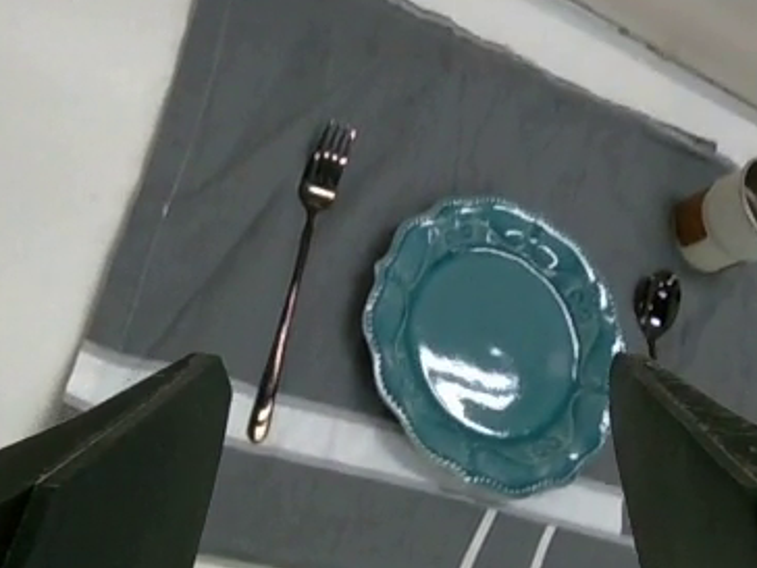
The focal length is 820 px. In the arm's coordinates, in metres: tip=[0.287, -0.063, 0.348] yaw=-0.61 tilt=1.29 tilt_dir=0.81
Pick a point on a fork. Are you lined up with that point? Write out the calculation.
Fork: pixel (325, 165)
Spot straight below the gripper: (136, 513)
Error right in the image ≈ 0.091 m
Error up in the image ≈ 0.223 m
Image right, in the arm's axes = (cos(yaw), sin(yaw)) = (cos(-0.61), sin(-0.61)) = (0.820, -0.573)
Image up, in the arm's axes = (-sin(yaw), cos(yaw)) = (0.573, 0.820)
Move = error right × image right + error up × image up = 0.091 × (0.820, -0.573) + 0.223 × (0.573, 0.820) = (0.202, 0.131) m
New position = tip + move = (0.287, -0.063) + (0.202, 0.131) = (0.489, 0.068) m
Length of the move = √(0.202² + 0.131²) = 0.241 m
Lined up (within 0.02 m)? 0.241 ≥ 0.02, so no
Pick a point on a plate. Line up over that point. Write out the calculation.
Plate: pixel (491, 325)
Spot straight below the gripper: (136, 513)
Error right in the image ≈ 0.217 m
Error up in the image ≈ 0.132 m
Image right, in the arm's axes = (cos(yaw), sin(yaw)) = (cos(-0.61), sin(-0.61)) = (0.820, -0.573)
Image up, in the arm's axes = (-sin(yaw), cos(yaw)) = (0.573, 0.820)
Move = error right × image right + error up × image up = 0.217 × (0.820, -0.573) + 0.132 × (0.573, 0.820) = (0.254, -0.016) m
New position = tip + move = (0.287, -0.063) + (0.254, -0.016) = (0.541, -0.079) m
Length of the move = √(0.254² + (-0.016)²) = 0.255 m
Lined up to begin with (within 0.02 m)? 0.255 ≥ 0.02, so no
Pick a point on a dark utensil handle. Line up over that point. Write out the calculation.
Dark utensil handle: pixel (260, 419)
Spot straight below the gripper: (136, 513)
Error right in the image ≈ 0.062 m
Error up in the image ≈ 0.054 m
Image right, in the arm's axes = (cos(yaw), sin(yaw)) = (cos(-0.61), sin(-0.61)) = (0.820, -0.573)
Image up, in the arm's axes = (-sin(yaw), cos(yaw)) = (0.573, 0.820)
Move = error right × image right + error up × image up = 0.062 × (0.820, -0.573) + 0.054 × (0.573, 0.820) = (0.082, 0.009) m
New position = tip + move = (0.287, -0.063) + (0.082, 0.009) = (0.369, -0.054) m
Length of the move = √(0.082² + 0.009²) = 0.082 m
Lined up to begin with (within 0.02 m)? 0.082 ≥ 0.02, so no
